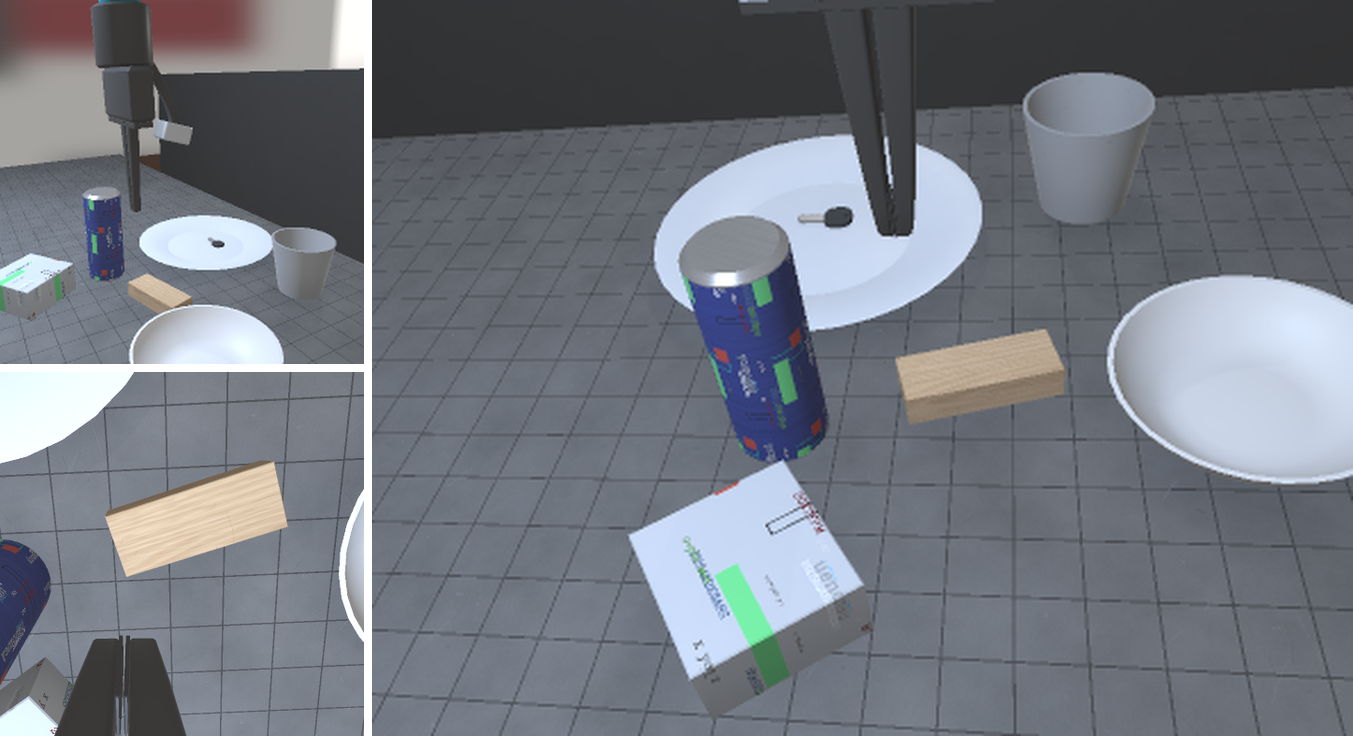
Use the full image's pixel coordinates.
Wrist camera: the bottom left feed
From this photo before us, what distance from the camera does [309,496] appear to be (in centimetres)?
21.8

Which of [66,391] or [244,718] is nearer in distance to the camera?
[66,391]

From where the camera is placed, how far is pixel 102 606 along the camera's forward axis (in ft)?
0.727

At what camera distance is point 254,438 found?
0.674 ft

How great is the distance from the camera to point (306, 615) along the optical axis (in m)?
0.240

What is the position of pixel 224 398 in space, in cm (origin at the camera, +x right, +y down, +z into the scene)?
(2.2, -8.2, 19.8)

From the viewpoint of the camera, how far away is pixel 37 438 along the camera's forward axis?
176 millimetres

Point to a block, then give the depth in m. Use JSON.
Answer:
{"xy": [197, 517], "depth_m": 0.192}

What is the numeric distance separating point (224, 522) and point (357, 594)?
0.087 metres

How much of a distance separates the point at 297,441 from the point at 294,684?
0.508ft

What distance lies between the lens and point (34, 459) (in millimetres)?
193

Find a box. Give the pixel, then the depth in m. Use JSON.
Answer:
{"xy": [24, 729], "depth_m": 0.193}

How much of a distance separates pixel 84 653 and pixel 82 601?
1.40 inches

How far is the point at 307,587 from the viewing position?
234 millimetres

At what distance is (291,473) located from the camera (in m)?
0.213

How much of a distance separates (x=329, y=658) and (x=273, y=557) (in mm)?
80

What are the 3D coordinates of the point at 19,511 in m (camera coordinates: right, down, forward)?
(-0.093, -0.025, 0.199)
